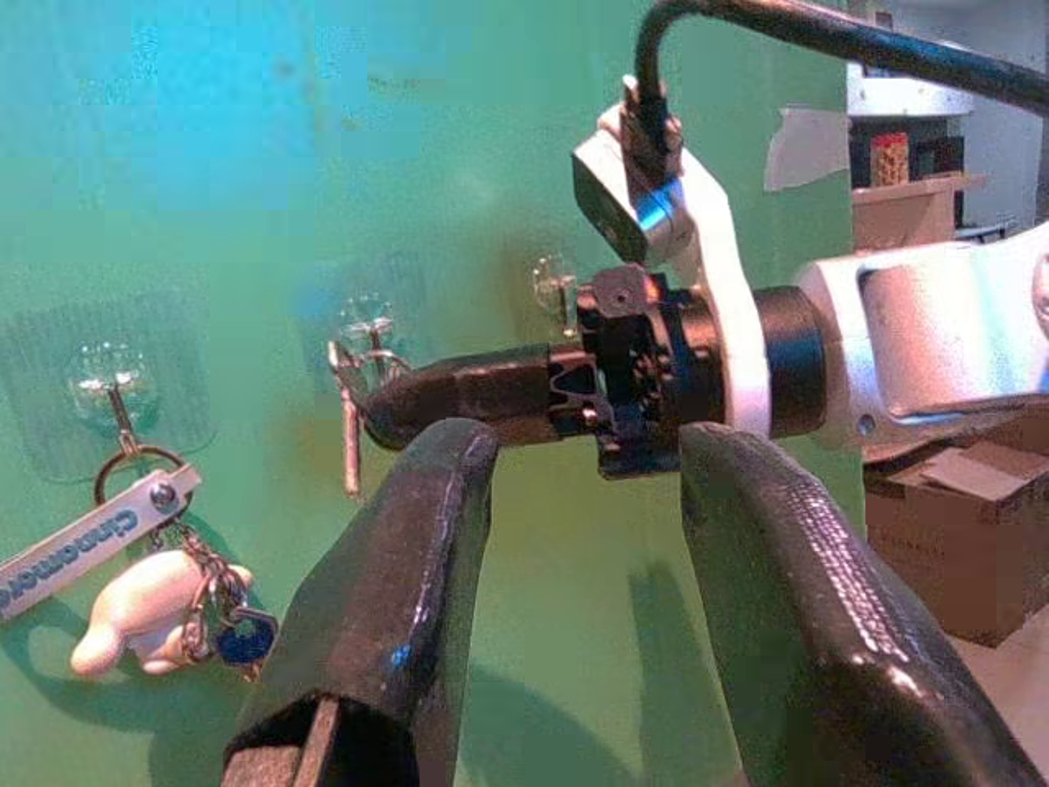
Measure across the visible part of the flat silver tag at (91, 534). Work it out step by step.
True size ≈ 1.6 cm
Opposite edges: (80, 516), (107, 560)
Apparent size = √((107 − 80)² + (560 − 516)²) = 52 px
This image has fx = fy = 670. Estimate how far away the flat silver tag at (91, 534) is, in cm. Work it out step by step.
Distance from the camera = focal length × true size ÷ apparent size = 670 × 1.6 ÷ 52 = 20.6 cm
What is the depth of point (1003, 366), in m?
0.168
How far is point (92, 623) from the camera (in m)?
0.204
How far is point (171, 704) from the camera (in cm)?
23.3
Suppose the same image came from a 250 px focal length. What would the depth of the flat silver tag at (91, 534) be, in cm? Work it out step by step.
Distance from the camera = focal length × true size ÷ apparent size = 250 × 1.6 ÷ 52 = 7.7 cm
